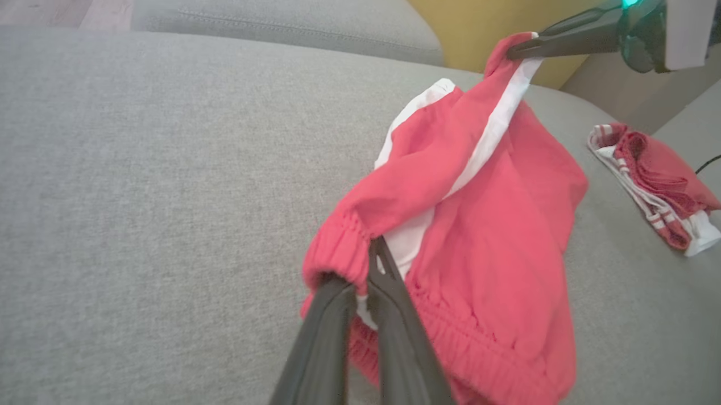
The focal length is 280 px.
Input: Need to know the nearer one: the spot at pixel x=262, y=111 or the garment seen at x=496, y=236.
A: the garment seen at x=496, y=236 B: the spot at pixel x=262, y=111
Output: A: the garment seen at x=496, y=236
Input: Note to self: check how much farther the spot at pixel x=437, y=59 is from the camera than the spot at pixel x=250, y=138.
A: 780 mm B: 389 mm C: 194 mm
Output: B: 389 mm
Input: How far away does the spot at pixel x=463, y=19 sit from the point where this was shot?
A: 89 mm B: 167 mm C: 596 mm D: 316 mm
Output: C: 596 mm
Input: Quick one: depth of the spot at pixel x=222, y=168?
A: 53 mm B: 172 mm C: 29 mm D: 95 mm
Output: B: 172 mm
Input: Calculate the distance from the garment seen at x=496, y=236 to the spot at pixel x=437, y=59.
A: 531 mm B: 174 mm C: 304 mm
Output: A: 531 mm
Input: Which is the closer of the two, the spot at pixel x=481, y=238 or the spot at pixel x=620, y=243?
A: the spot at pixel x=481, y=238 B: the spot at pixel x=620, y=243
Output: A: the spot at pixel x=481, y=238
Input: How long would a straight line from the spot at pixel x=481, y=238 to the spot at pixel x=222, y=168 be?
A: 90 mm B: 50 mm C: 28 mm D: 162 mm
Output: D: 162 mm
